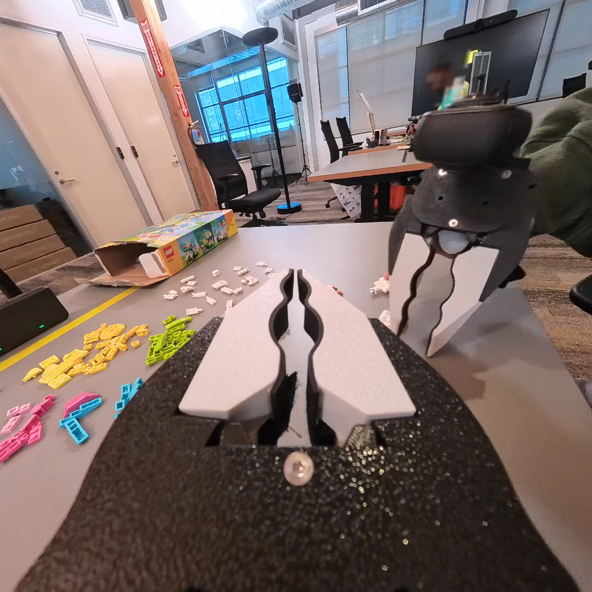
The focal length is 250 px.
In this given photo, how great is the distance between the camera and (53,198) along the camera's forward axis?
3124mm

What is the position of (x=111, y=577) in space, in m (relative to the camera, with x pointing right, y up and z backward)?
(-0.028, -0.042, -0.037)

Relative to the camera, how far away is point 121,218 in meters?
3.767

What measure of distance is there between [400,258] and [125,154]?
4788 millimetres

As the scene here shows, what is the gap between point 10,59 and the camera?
2648mm

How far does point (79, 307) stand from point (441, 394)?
559mm

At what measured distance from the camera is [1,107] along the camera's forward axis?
8.533ft

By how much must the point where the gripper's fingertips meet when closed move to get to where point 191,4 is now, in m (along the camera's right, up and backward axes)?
(-1.482, 4.130, -3.375)

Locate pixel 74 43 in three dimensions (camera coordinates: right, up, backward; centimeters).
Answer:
(-273.5, 310.8, -306.2)

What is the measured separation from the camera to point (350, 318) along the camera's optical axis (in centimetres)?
9.6

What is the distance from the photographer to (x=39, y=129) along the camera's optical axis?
2.885 meters

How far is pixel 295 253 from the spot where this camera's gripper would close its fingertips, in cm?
34.5

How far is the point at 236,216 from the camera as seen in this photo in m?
3.948

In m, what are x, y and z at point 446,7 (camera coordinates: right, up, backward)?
(2.677, 5.121, -4.414)

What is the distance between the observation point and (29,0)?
2.700 m

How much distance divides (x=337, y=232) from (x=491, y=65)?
5504 mm

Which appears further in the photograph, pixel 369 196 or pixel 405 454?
pixel 369 196

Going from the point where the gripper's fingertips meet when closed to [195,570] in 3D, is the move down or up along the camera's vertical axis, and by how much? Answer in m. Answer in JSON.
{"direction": "down", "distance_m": 0.057}

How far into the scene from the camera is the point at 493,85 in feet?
12.708

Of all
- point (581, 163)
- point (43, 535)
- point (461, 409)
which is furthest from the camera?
point (581, 163)

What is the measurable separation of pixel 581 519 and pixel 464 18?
7115 mm

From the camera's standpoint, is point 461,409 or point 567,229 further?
point 567,229

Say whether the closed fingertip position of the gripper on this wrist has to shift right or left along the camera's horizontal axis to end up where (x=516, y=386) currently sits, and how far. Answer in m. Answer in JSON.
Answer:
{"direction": "right", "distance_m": 0.169}

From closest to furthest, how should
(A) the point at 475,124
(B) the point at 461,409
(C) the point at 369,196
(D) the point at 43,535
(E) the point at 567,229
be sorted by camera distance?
(B) the point at 461,409 → (A) the point at 475,124 → (D) the point at 43,535 → (E) the point at 567,229 → (C) the point at 369,196

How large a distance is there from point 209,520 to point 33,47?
491.4 cm

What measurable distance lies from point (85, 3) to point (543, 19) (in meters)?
6.001
